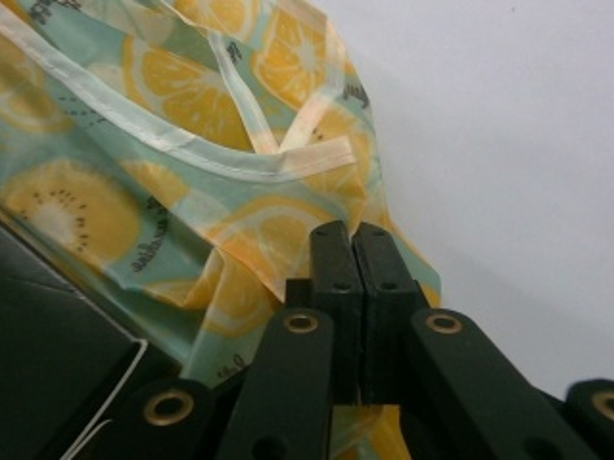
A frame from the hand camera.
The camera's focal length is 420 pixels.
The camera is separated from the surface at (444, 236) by 14.3 cm.
